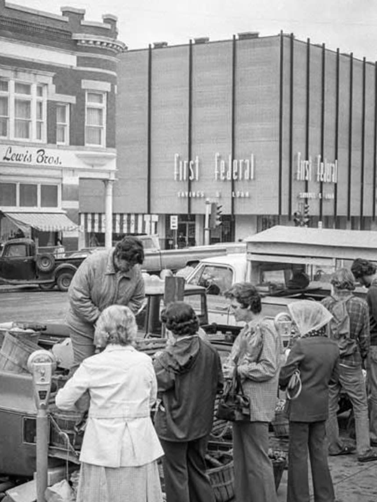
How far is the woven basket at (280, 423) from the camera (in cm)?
960.2
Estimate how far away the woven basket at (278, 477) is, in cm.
761.3
